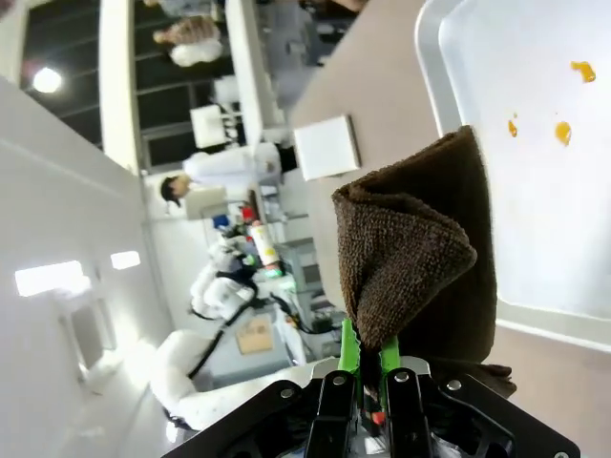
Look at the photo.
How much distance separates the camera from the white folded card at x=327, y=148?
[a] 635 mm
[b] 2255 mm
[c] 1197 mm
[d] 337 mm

[a] 635 mm

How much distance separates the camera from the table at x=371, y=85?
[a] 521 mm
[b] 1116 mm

[a] 521 mm

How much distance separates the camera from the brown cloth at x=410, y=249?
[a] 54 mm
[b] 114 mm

[b] 114 mm

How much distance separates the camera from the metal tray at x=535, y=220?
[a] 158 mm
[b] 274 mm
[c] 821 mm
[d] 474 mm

[b] 274 mm

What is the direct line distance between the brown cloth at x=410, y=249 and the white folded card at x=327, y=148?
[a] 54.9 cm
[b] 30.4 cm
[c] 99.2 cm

[a] 54.9 cm

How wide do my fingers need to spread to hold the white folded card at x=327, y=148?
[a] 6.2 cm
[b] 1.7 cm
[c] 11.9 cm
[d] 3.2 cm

[c] 11.9 cm

